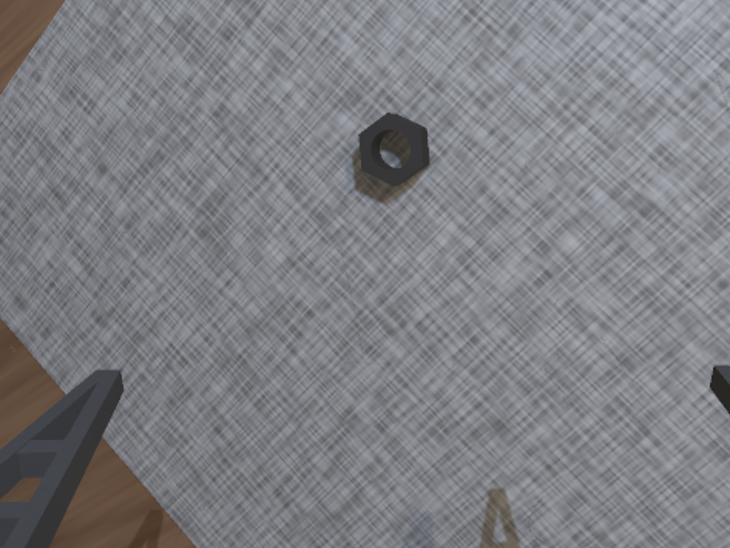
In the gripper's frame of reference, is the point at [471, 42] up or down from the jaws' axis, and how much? Up 3.3 cm
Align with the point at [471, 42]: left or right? Right
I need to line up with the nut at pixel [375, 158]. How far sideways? Left 0.4 cm
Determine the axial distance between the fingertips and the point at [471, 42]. Approximately 11.9 cm
